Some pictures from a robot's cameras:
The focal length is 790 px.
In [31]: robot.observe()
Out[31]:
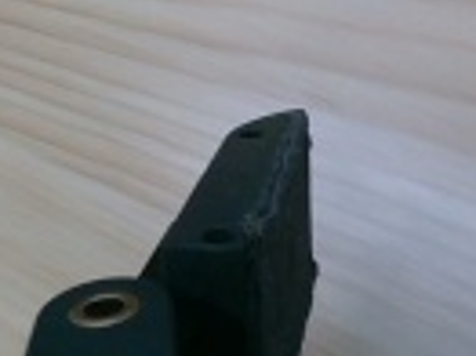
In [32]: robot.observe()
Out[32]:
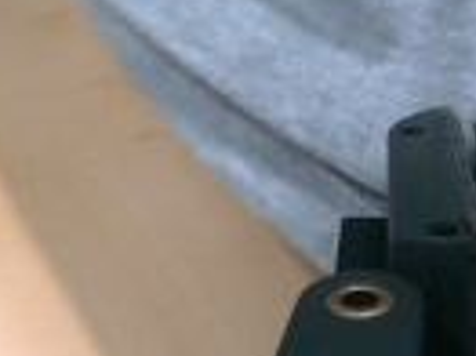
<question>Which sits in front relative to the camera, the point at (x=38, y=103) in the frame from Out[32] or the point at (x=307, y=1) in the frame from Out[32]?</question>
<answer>The point at (x=307, y=1) in the frame from Out[32]</answer>
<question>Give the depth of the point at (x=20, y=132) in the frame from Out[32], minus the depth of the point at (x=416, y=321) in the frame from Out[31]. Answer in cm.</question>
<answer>9.5 cm</answer>
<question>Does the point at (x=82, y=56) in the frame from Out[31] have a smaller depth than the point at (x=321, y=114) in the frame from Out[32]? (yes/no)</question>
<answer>No</answer>
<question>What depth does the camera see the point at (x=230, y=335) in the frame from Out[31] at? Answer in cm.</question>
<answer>7.3 cm</answer>
